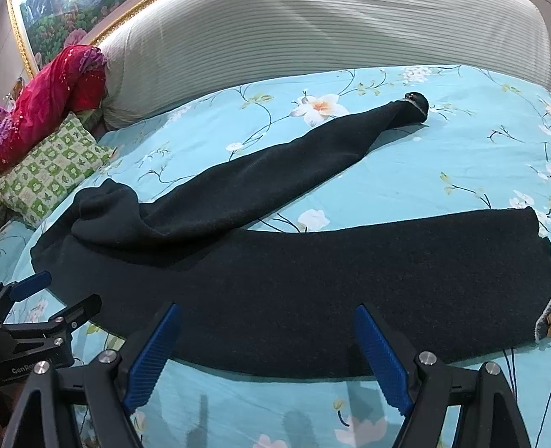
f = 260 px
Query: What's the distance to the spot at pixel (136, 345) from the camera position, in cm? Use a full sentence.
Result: The spot at pixel (136, 345) has a depth from the camera of 7.5 centimetres.
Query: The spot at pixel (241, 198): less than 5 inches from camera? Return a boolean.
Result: False
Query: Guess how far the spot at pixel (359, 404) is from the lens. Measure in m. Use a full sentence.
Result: The camera sees the spot at pixel (359, 404) at a depth of 0.106 metres.
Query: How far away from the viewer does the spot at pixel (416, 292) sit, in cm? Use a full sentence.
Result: The camera is separated from the spot at pixel (416, 292) by 14.1 centimetres.
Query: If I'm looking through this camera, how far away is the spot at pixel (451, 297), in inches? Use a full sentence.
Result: The spot at pixel (451, 297) has a depth from the camera of 5.0 inches.
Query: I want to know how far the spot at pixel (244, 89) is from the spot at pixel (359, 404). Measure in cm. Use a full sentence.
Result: As the crow flies, the spot at pixel (244, 89) to the spot at pixel (359, 404) is 60.0 centimetres.
